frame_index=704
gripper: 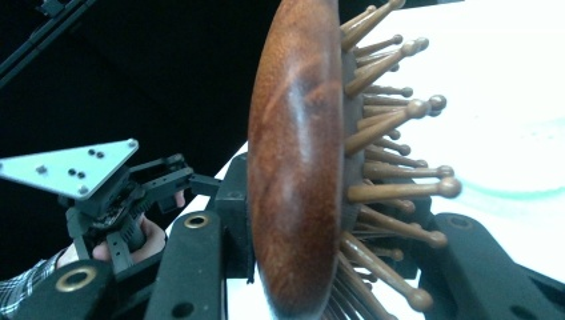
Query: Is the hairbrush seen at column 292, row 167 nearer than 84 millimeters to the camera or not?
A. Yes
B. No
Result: A
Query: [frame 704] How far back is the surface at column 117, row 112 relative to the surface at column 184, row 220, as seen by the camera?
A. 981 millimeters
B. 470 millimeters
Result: A
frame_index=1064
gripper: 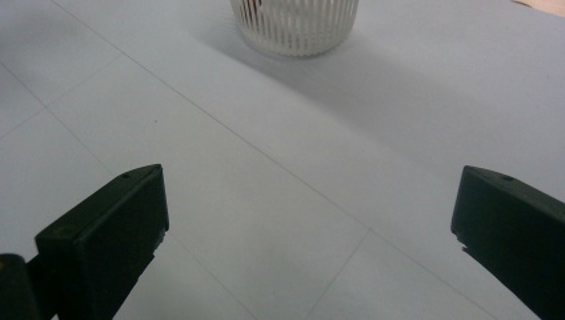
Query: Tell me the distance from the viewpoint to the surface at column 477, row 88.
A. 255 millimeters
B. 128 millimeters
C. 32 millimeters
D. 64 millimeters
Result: A
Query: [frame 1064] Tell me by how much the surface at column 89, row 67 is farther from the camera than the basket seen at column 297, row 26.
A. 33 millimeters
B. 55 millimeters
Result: B
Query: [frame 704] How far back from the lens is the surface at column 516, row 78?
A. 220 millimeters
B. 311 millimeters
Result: B
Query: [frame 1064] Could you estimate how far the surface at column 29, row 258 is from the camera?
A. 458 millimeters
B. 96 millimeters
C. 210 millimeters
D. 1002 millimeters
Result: C
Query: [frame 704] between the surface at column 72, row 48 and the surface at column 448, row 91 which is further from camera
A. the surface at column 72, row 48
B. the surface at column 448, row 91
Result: A
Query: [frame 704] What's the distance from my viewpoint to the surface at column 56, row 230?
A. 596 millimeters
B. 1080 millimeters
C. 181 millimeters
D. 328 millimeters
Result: B
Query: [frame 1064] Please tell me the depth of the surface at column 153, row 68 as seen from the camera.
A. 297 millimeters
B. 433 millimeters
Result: A
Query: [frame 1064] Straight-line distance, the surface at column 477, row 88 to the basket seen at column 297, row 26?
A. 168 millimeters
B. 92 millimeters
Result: A
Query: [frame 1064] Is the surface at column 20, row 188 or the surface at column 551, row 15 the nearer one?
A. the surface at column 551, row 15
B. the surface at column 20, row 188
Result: B
